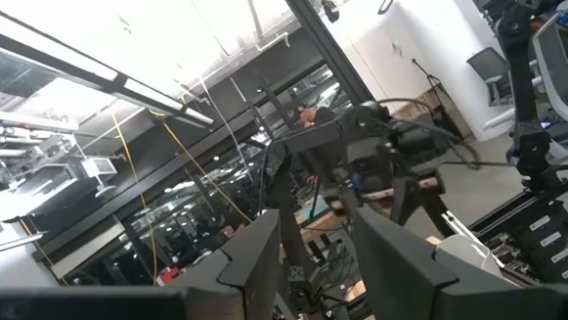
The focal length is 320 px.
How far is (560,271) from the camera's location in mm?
687

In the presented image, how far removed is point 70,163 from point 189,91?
5.822 feet

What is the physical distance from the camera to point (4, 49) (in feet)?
4.528

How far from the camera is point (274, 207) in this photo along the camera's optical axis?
2.276ft

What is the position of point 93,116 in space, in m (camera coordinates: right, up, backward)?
(-2.331, 0.525, -3.915)

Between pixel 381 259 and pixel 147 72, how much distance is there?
162.51 inches

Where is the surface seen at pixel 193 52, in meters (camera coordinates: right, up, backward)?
(-1.129, 1.337, -3.987)

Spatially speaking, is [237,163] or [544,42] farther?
[237,163]

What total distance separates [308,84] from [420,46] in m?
1.812

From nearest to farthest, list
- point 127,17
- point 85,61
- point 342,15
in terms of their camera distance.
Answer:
point 85,61 → point 127,17 → point 342,15

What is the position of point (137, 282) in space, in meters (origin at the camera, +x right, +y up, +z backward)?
(-2.130, -1.778, -4.583)

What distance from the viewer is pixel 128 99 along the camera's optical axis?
241.6 cm

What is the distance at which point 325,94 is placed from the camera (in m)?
4.213

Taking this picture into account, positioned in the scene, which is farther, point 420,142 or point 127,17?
point 127,17

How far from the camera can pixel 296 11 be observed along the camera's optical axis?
741 mm

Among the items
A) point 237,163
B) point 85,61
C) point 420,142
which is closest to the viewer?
point 420,142

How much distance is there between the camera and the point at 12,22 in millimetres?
1394

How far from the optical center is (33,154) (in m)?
3.692

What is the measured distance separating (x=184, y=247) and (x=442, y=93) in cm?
435.8

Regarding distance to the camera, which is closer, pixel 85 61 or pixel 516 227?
pixel 516 227

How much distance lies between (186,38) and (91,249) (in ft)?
10.755

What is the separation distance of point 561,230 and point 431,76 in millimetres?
4408

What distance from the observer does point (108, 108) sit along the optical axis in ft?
13.033
